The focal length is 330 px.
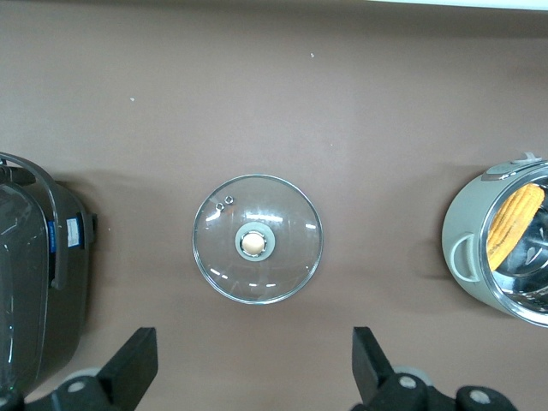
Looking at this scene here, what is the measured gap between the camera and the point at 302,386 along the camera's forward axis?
0.621 metres

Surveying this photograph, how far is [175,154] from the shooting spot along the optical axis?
0.610 m

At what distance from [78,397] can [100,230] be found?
58.8 cm

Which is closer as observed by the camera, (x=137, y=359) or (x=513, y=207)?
(x=137, y=359)

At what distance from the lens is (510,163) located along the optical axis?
0.528 meters

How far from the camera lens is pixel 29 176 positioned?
492 mm

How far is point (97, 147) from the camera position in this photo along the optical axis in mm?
613

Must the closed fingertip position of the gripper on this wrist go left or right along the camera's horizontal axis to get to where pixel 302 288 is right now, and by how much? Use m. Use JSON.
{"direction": "right", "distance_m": 0.058}

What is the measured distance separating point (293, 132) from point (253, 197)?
13.8 centimetres

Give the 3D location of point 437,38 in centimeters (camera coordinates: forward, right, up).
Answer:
(58.7, 28.8, 30.6)

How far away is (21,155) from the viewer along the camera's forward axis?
0.616 metres

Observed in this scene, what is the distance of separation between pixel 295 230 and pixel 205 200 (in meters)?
0.174

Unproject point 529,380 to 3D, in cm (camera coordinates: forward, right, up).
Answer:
(60.8, 46.6, -31.6)

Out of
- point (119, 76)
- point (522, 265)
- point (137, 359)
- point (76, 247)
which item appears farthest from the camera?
point (119, 76)

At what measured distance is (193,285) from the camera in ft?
2.033

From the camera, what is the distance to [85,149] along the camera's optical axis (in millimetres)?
613

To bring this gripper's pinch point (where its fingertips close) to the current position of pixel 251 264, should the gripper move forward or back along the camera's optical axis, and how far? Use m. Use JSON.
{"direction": "forward", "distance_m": 0.451}

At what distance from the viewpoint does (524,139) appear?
1.937 ft

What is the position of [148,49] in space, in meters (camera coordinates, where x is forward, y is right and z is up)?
(0.602, -0.234, 0.293)

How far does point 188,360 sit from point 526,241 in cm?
63.8

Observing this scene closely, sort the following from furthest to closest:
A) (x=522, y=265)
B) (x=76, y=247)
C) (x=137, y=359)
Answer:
(x=522, y=265) → (x=76, y=247) → (x=137, y=359)

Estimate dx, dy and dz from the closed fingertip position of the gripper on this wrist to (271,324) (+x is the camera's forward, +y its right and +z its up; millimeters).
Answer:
(454, 0, -154)

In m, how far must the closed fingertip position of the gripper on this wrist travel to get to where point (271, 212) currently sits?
0.450

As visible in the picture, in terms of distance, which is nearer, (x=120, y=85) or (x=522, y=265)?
(x=522, y=265)

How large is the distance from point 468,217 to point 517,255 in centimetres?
14.4

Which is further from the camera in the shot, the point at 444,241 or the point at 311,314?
the point at 311,314

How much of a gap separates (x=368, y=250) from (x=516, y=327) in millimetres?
308
